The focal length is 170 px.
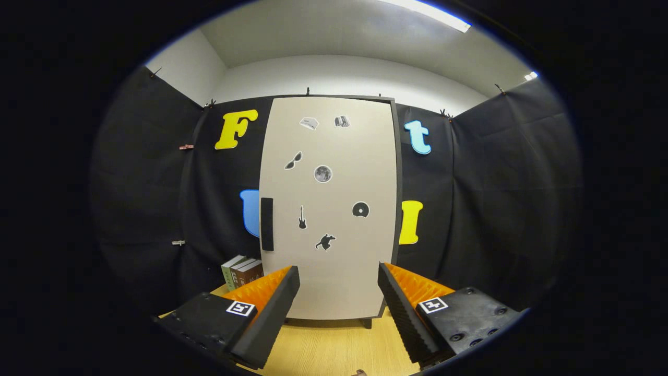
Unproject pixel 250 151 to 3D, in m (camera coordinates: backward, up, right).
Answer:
(-0.869, 0.285, -0.499)

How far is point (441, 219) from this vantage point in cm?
99.3

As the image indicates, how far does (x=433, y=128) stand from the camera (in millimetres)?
1017

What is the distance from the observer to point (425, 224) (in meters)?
0.988

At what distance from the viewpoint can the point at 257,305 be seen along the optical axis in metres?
0.078

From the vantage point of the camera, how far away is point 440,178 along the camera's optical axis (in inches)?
39.77

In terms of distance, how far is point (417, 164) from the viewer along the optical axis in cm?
101.0

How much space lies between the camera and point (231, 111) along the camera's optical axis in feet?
2.807

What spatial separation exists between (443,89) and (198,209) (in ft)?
7.537

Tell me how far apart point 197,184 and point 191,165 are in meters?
0.155

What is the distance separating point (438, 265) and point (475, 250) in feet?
1.008

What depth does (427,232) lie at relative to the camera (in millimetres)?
987

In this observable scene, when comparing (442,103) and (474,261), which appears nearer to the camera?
(474,261)

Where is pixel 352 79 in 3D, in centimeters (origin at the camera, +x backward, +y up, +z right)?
(-102.1, 100.9, 11.1)

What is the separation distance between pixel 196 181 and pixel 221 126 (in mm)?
437

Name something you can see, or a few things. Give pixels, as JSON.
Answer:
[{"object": "light wooden table", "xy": [334, 344]}, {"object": "black handle", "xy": [266, 224]}, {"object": "tall pale cabinet", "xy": [334, 219]}]

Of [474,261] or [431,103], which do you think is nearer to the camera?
[474,261]
